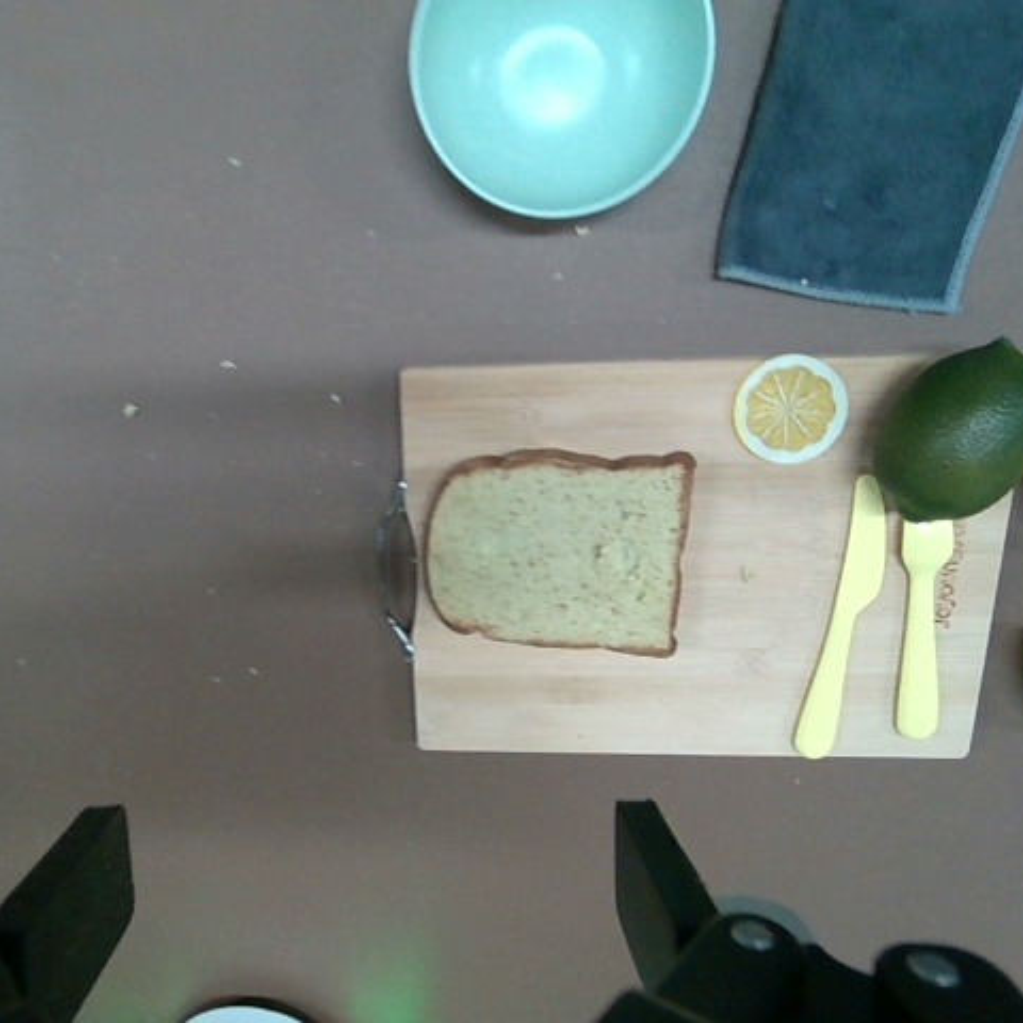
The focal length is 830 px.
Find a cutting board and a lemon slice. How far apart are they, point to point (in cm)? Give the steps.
Cutting board: at (768, 523), depth ≈ 45.5 cm
Lemon slice: at (791, 406), depth ≈ 43.2 cm
Offset across the image ≈ 6.2 cm
Depth offset = 45.5 - 43.2 = 2.3 cm
Total distance = √(offset across the image² + depth offset²) = √(6.2² + 2.3²) = 6.6 cm
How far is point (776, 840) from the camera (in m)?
0.522
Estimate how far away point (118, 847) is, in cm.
14.5
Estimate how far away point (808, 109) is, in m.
0.399
